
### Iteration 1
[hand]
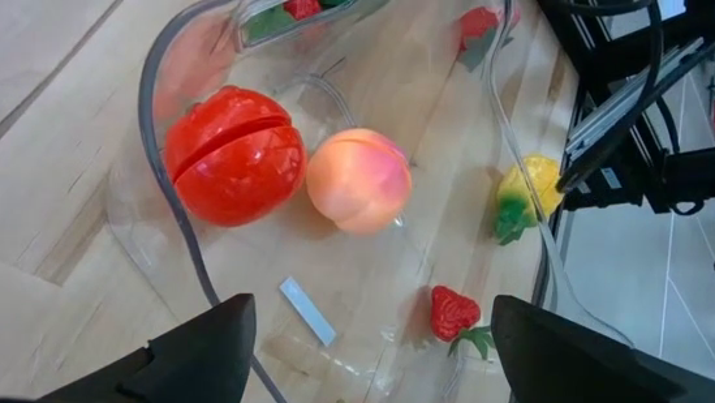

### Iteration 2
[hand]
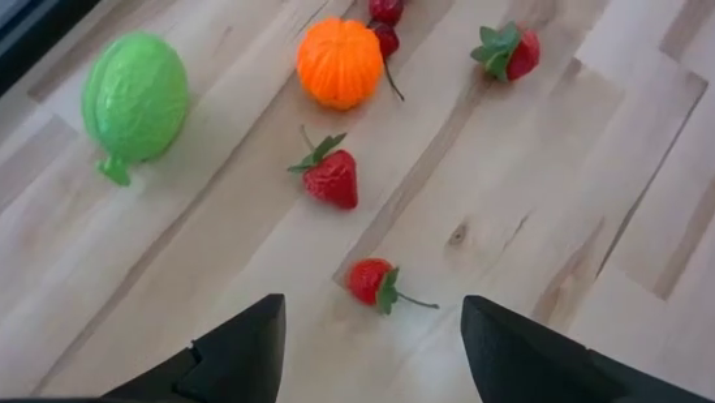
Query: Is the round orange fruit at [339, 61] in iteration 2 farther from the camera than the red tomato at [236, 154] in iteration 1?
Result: yes
